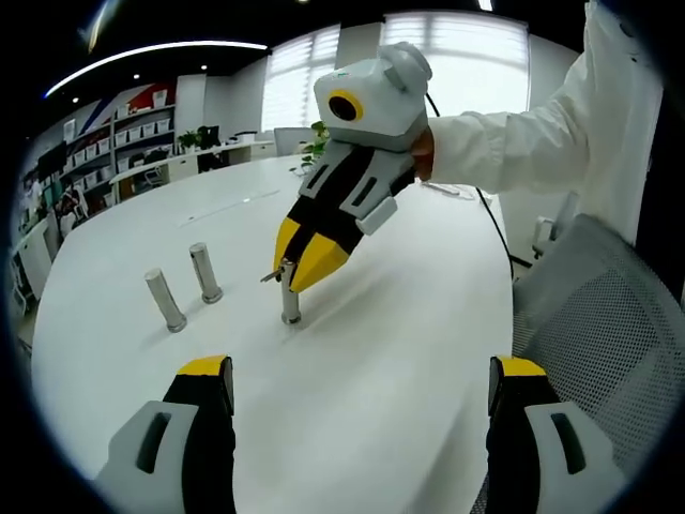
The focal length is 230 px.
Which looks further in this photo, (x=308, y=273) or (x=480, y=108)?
(x=480, y=108)

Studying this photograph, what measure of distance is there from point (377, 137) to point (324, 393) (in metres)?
0.20

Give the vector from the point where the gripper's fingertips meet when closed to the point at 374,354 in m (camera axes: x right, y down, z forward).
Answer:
(0.012, 0.024, 0.072)

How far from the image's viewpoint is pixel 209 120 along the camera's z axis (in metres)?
3.55

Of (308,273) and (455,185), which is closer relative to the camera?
(308,273)

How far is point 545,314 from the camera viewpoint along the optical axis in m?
0.22

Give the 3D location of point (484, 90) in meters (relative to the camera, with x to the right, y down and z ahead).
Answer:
(1.292, -1.725, 1.517)

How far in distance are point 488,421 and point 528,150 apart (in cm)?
26.3

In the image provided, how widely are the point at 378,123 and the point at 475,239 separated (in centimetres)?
38.7

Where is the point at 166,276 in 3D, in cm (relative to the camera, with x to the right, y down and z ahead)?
(-26.3, 2.2, 23.0)

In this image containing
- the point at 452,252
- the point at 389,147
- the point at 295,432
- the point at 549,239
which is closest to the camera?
the point at 295,432

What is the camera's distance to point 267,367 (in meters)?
0.16

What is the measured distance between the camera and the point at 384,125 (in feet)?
0.43

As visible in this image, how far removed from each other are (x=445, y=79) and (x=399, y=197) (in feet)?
7.19

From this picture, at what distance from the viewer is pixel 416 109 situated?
0.13m

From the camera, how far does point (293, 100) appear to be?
2.86 meters

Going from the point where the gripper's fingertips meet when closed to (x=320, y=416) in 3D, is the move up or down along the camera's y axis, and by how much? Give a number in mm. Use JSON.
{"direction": "down", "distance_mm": 54}

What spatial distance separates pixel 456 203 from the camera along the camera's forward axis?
2.168 feet

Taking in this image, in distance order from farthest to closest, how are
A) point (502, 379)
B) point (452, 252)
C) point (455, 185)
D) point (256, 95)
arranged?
point (256, 95) > point (455, 185) > point (452, 252) > point (502, 379)

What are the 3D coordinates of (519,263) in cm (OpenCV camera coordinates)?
(177.1, 3.1, 199.4)

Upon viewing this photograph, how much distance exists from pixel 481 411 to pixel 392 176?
204 mm

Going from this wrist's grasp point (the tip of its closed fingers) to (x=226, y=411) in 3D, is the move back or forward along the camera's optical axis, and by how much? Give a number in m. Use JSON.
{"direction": "back", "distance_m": 0.057}

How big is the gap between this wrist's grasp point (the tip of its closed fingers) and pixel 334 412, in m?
0.06

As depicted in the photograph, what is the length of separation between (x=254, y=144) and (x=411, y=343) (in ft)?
10.76

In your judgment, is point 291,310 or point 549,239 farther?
point 549,239

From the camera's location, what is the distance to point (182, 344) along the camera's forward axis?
15.8cm

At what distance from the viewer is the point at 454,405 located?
0.476 feet
